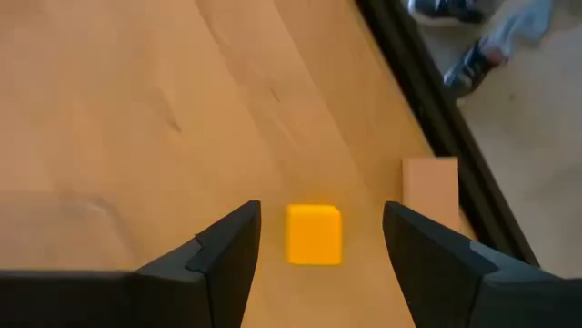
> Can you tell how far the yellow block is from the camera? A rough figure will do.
183 millimeters
